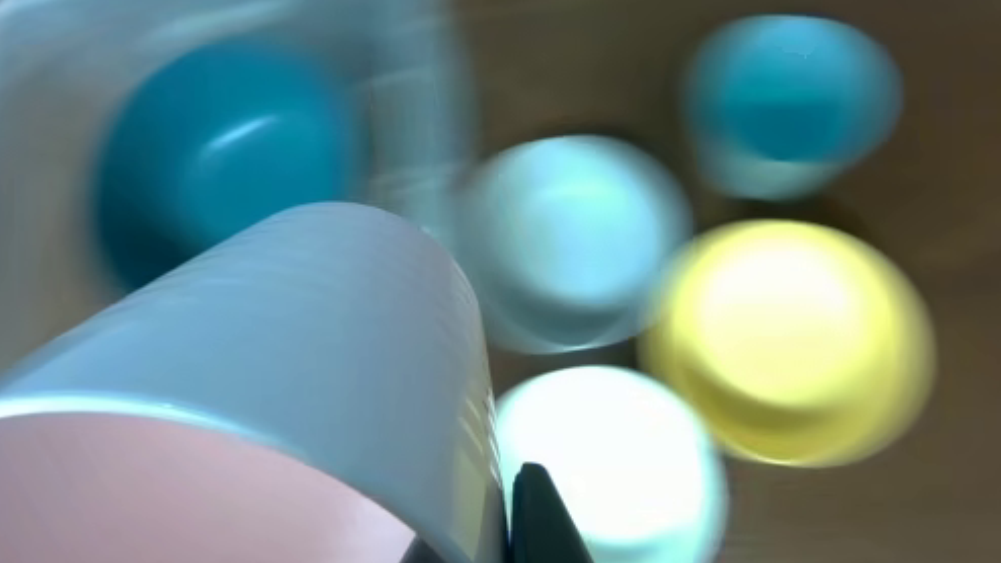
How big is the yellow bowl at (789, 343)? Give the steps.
True size ~ 14.5 cm
Edges: (694, 241), (892, 439)
Apparent size = sqrt((892 - 694)**2 + (439 - 241)**2) = 280 px
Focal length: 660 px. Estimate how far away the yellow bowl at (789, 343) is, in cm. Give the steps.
Depth = focal length * true size / apparent size = 660 * 14.5 / 280 = 34.2 cm
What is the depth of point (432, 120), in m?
0.447
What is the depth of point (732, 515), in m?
0.349
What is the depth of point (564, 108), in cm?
42.4
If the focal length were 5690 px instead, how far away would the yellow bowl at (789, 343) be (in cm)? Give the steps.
Depth = focal length * true size / apparent size = 5690 * 14.5 / 280 = 294.7 cm
